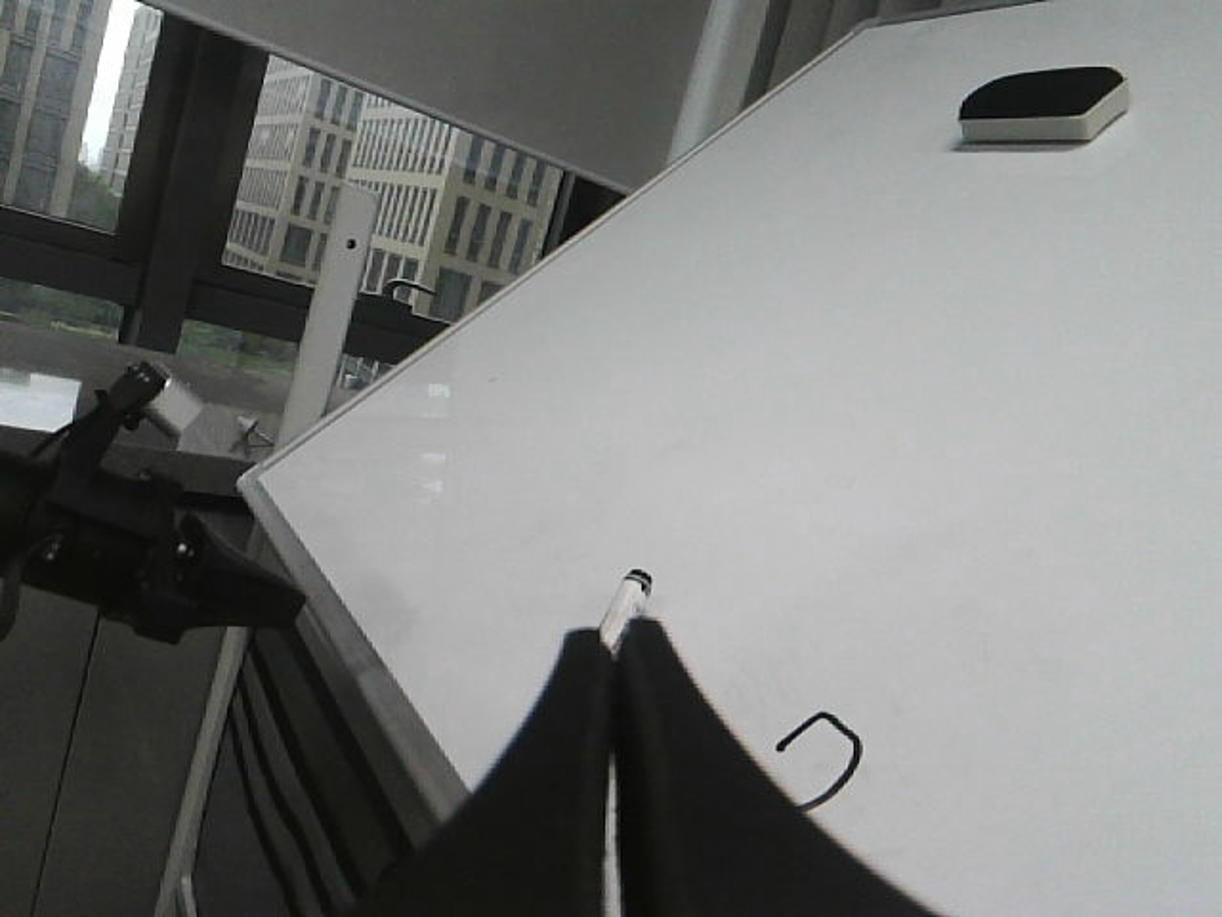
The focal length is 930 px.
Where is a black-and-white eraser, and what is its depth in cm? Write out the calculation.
Pixel: (1041, 107)
Edge pixels: (961, 106), (1127, 106)
Apparent size = 1127 − 961 = 166 px
Real size ≈ 11.7 cm
Distance from the camera = focal length × real size / apparent size = 930 × 11.7 / 166 = 65.5 cm
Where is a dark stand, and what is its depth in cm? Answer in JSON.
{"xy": [136, 543], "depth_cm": 43.5}
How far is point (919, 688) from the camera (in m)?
0.378
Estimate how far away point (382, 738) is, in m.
0.510
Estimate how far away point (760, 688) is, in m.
0.413
